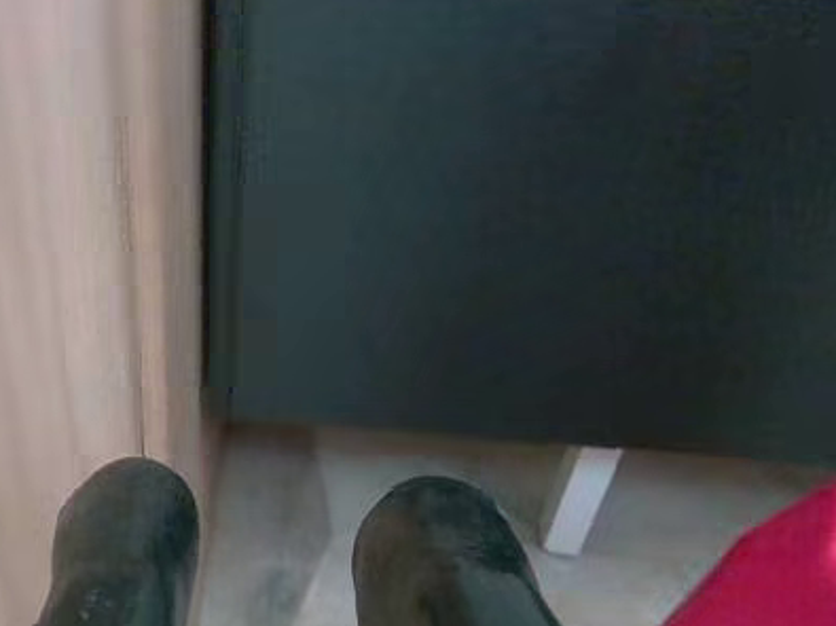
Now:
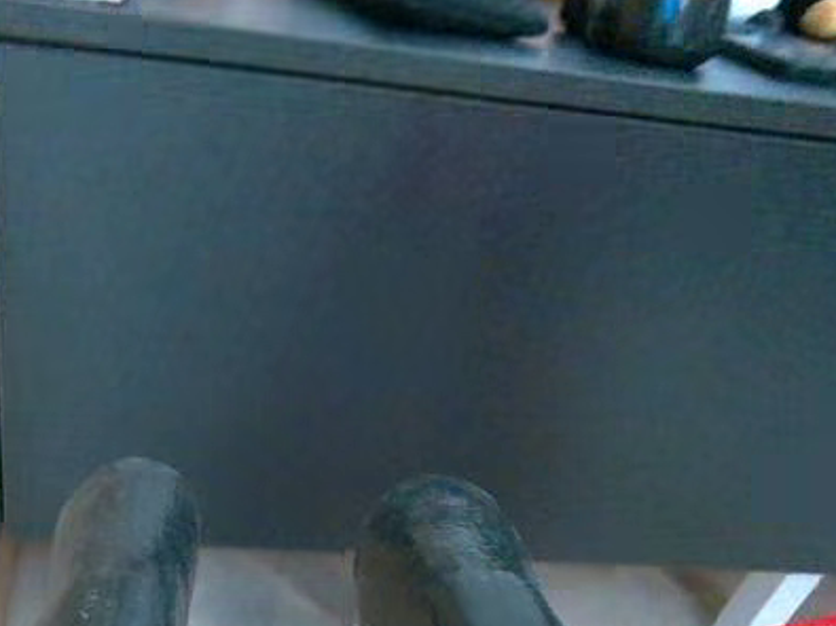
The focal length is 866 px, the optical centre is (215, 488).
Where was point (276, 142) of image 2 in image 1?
[492, 41]
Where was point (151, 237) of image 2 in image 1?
[373, 137]
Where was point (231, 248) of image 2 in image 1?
[446, 144]
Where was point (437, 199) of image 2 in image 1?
[648, 88]
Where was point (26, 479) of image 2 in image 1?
[252, 365]
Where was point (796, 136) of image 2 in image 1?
out of view
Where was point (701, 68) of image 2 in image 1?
out of view
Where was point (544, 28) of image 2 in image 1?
out of view
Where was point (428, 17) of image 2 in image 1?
out of view
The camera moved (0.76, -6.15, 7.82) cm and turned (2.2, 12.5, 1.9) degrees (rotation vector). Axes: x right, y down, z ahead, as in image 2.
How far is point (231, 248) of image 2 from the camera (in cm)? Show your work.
In image 1: (446, 144)
Lens distortion: small
Without the rotation = (446, 144) rotated by (-2.2, -12.5, -1.9) degrees = (240, 188)
Parallax in y = 188 - 248 = -60 px
Pixels from centre = 188 - 488 = -300 px
Depth = (focal length × move down - pixels from centre × move ahead) / parallax = (866 × (-6.15) - (-300) × 7.82) / (-60) = (-5325.9 - (-2346)) / (-60) = -2979.9 / (-60) = 49.7 cm
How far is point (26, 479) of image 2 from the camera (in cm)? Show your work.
In image 1: (252, 365)
Lens distortion: small
Without the rotation = (252, 365) rotated by (-2.2, -12.5, -1.9) degrees = (58, 399)
Parallax in y = 399 - 479 = -80 px
Pixels from centre = 399 - 488 = -89 px
Depth = (focal length × move down - pixels from centre × move ahead) / parallax = (866 × (-6.15) - (-89) × 7.82) / (-80) = (-5325.9 - (-695.98)) / (-80) = -4629.92 / (-80) = 57.9 cm
